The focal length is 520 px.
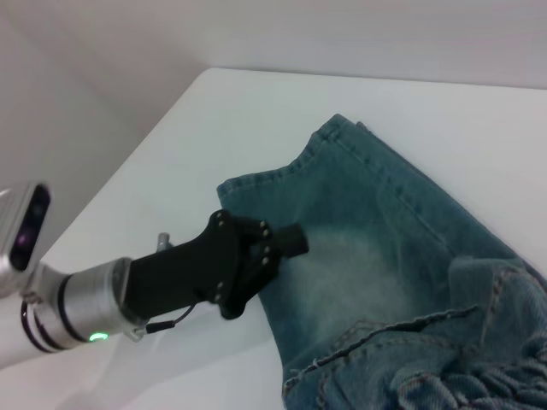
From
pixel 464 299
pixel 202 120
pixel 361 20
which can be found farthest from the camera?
pixel 202 120

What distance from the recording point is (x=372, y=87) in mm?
610

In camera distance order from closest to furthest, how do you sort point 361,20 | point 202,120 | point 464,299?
point 464,299 → point 361,20 → point 202,120

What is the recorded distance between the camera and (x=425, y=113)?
534 millimetres

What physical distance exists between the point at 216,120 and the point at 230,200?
21.1 centimetres

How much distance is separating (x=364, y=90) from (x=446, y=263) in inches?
10.68

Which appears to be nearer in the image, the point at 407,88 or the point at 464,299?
the point at 464,299

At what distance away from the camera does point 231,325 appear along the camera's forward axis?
510 millimetres

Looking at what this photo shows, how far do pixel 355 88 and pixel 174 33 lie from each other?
0.36 metres

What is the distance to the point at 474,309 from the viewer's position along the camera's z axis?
0.36 metres

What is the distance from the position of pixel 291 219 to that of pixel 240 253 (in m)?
0.17

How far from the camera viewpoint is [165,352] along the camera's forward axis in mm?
538

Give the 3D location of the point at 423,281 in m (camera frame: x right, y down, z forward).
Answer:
(0.116, 0.061, 0.418)

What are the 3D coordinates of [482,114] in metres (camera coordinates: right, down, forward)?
(0.190, -0.086, 0.488)

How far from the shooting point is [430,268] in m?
0.42

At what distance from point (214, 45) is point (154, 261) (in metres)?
0.49

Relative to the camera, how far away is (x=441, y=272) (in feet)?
1.35

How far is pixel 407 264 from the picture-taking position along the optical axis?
0.44m

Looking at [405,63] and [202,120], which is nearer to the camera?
[405,63]

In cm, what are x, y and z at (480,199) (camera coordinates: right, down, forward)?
(16.8, -0.6, 43.5)

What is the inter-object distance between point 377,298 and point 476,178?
0.14 metres

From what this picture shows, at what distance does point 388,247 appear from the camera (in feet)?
1.51

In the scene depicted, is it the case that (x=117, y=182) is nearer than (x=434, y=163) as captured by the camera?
No
